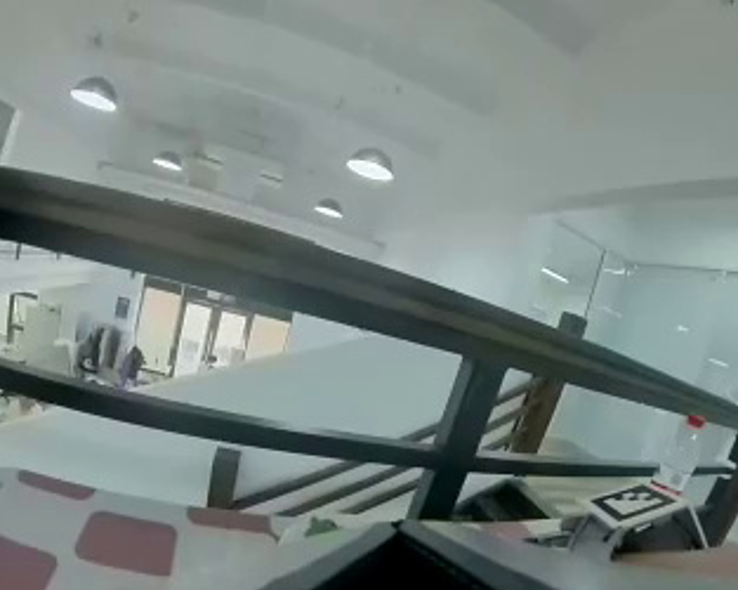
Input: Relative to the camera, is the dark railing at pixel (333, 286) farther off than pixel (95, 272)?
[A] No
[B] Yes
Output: [A] No
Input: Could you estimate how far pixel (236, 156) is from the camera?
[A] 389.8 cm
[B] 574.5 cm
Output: [B] 574.5 cm
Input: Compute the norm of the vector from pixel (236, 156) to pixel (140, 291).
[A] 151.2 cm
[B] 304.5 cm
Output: [B] 304.5 cm
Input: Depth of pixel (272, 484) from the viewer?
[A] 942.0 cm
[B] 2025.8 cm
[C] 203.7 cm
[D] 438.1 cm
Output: [C] 203.7 cm
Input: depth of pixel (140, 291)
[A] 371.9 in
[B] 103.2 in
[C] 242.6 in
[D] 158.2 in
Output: [C] 242.6 in
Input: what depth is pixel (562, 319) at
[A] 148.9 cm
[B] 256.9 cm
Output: [B] 256.9 cm
